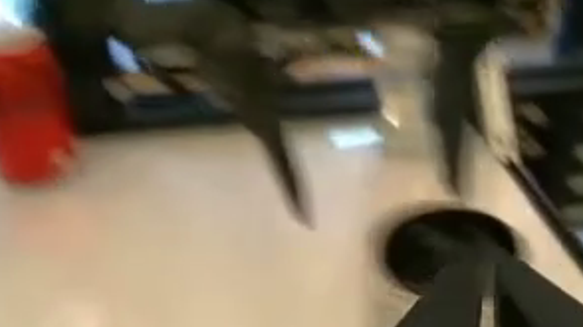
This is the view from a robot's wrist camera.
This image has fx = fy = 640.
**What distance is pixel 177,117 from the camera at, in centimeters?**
64.4

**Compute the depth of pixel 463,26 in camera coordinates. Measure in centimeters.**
26.8

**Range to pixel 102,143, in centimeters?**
63.3

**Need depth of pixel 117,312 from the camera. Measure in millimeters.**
436

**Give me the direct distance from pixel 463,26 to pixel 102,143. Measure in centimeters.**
44.0

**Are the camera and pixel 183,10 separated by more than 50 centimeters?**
No.

